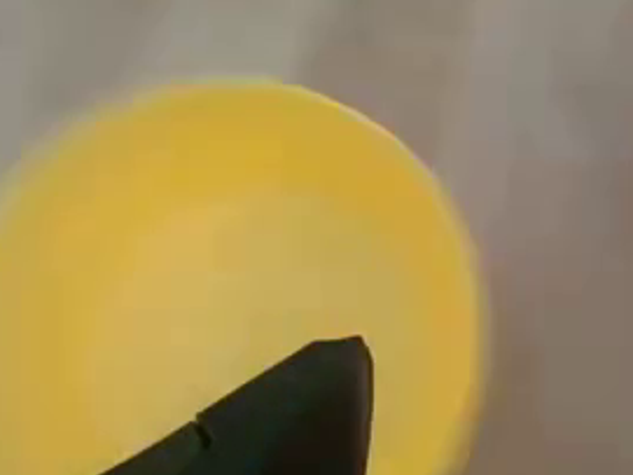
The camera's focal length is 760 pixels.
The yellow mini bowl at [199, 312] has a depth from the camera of 22.2cm.
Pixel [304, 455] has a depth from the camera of 7.9cm.
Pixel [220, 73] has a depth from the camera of 23.8cm.
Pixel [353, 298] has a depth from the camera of 21.1cm.
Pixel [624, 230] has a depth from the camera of 20.8cm.
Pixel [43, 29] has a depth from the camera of 25.0cm.
